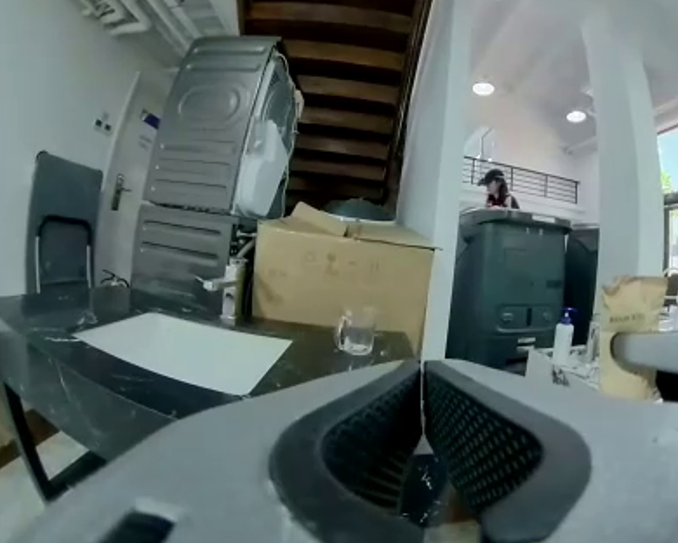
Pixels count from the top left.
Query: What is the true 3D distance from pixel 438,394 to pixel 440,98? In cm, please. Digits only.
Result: 130.5
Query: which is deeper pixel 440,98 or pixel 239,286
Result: pixel 440,98
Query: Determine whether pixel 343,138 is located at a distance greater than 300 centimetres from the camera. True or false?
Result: False.
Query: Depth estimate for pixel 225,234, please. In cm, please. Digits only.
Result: 108.6
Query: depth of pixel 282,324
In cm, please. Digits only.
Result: 79.1
